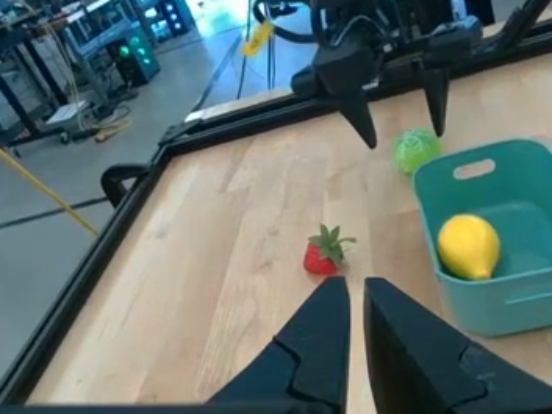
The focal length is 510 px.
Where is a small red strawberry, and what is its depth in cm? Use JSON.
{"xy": [324, 252], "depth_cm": 41.5}
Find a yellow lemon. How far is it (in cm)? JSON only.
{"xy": [466, 239], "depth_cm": 35.1}
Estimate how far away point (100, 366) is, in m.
0.428
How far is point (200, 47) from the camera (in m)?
5.119
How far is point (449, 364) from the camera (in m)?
0.068
